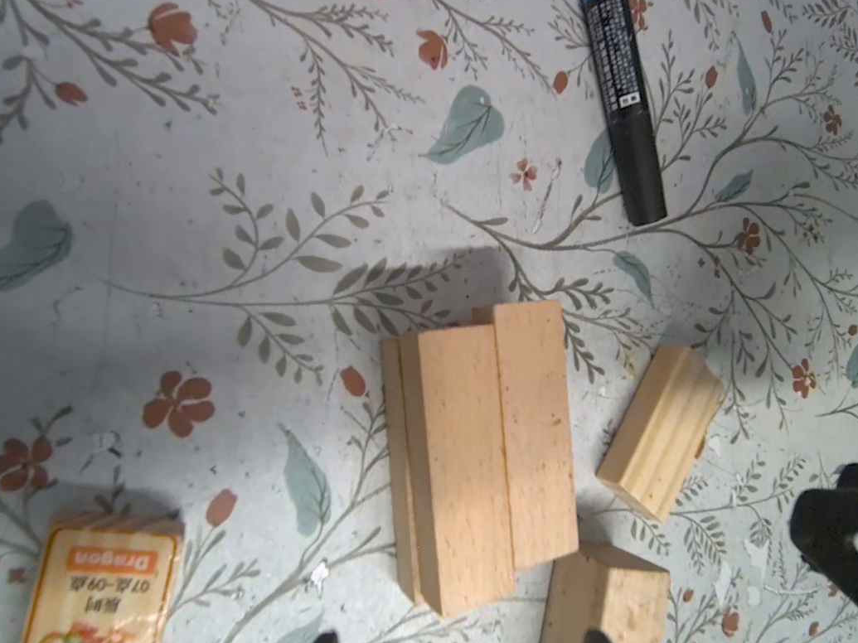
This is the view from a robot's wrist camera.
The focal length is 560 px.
- If this picture were projected onto a screen, which side would the labelled tan block at pixel x=659, y=437 be on for the audience in front: right or left?
[1] right [2] left
- 1
- Would someone who claims the labelled tan block at pixel x=659, y=437 lies right of the image centre be mistaken?
[1] no [2] yes
- 1
